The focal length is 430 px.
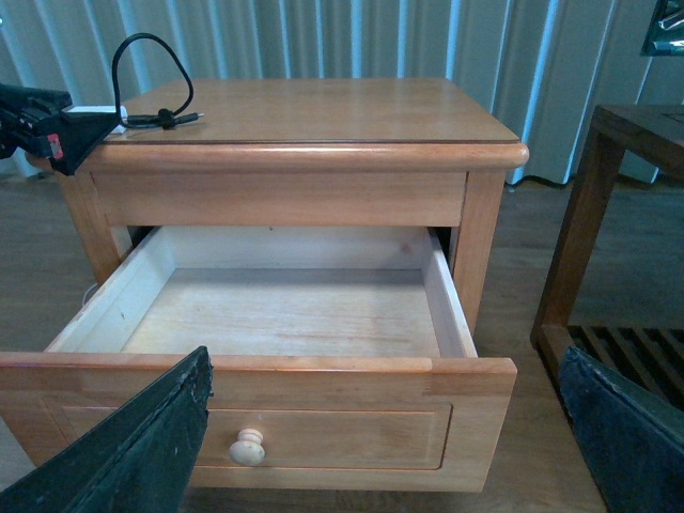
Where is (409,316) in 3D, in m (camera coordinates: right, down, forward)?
(0.077, 0.063, 0.487)

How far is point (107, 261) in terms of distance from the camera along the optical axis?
47.6cm

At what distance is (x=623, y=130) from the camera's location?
570 mm

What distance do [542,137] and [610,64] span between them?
29.3 cm

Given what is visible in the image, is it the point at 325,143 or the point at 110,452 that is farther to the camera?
the point at 325,143

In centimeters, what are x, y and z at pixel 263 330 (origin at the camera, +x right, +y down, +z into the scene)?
(-8.8, 7.7, 47.1)

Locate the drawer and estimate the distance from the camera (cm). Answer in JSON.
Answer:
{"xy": [353, 433], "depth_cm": 31.3}

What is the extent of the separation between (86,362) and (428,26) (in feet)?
4.68

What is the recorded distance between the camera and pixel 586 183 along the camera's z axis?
671mm

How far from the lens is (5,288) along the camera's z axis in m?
1.07

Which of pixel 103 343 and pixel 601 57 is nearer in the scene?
pixel 103 343

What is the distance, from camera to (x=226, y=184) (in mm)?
423

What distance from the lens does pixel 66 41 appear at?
4.545 ft

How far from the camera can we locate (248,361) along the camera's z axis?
0.29 meters

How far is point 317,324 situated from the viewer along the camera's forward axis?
0.48m

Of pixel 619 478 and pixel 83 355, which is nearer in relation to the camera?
pixel 619 478

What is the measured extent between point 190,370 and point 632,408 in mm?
85

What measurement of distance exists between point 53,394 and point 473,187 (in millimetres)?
392
